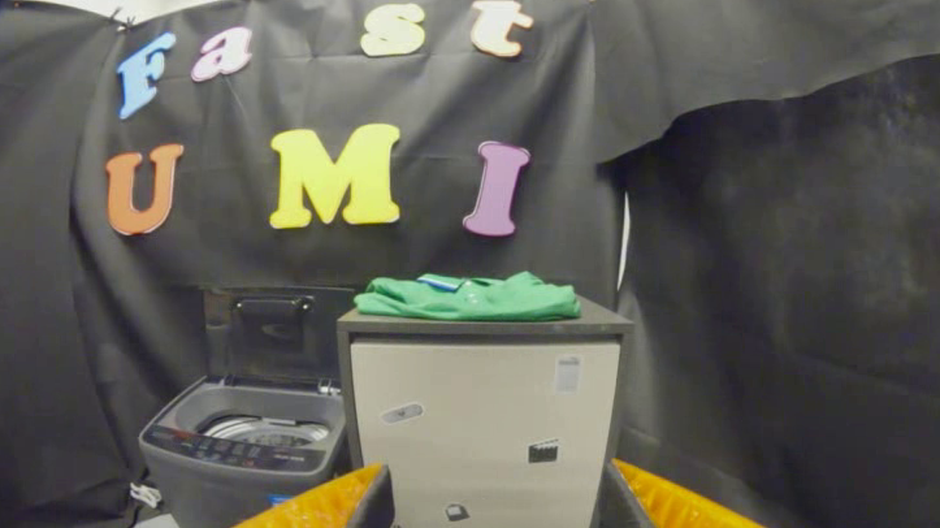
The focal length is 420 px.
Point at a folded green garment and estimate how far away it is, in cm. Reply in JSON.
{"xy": [468, 297], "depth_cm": 60.9}
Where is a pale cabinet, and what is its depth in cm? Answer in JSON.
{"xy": [483, 471], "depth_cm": 56.5}
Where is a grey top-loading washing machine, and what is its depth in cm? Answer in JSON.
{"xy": [242, 454], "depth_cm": 51.1}
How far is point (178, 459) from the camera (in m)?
0.45
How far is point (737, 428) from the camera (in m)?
0.71
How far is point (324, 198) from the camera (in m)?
1.02
